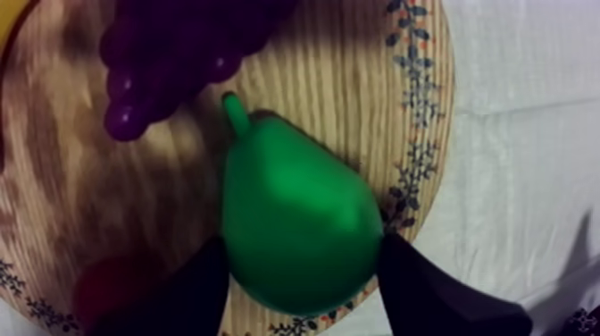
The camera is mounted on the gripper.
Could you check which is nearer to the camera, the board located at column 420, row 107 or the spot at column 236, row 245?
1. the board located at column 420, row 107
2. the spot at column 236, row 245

2. the spot at column 236, row 245

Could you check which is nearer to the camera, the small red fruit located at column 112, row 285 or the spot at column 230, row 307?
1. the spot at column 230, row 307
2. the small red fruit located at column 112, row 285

2. the small red fruit located at column 112, row 285

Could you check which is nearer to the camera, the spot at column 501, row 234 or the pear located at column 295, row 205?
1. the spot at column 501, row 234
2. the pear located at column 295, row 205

2. the pear located at column 295, row 205

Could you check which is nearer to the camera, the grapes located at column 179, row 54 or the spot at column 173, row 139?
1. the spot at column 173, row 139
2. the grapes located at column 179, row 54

2. the grapes located at column 179, row 54

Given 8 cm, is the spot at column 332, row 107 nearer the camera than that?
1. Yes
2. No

2. No

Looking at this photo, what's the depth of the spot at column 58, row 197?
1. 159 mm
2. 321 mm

1. 159 mm

